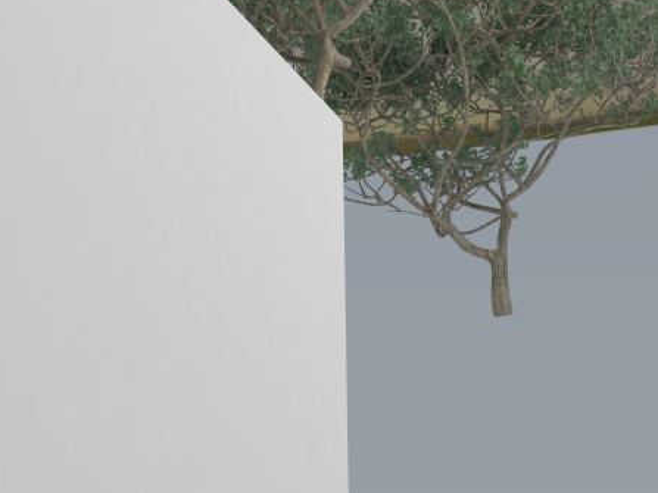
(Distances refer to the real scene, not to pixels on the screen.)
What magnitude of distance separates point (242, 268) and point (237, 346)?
0.26 m

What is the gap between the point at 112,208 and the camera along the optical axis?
119 inches

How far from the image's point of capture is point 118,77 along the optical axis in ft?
10.2

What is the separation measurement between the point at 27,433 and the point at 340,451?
10.5 feet

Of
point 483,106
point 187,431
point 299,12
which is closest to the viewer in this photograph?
point 187,431

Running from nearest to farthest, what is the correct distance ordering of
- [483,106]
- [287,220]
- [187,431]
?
[187,431]
[287,220]
[483,106]

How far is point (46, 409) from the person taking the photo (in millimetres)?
2602

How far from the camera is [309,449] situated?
5000 mm

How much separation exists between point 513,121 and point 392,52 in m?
1.67

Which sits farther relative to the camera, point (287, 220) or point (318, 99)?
point (318, 99)

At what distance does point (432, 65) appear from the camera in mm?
14529

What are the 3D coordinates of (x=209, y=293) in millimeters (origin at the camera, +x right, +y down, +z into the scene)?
(-348, 138, 3774)

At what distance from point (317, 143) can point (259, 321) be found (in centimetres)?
124

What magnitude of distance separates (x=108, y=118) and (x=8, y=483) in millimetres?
978

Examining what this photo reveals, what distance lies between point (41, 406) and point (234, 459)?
4.74 ft

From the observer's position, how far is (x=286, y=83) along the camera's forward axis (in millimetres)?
4858

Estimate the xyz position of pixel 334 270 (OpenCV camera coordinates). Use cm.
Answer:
(2, 10, 562)

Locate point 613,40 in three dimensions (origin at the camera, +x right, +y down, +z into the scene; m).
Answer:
(2.73, -1.98, 13.08)

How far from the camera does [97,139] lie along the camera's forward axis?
2.96m

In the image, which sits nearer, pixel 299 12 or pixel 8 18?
pixel 8 18

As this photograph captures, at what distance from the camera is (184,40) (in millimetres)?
3648

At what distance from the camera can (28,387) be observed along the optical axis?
2523 mm

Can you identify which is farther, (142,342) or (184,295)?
(184,295)
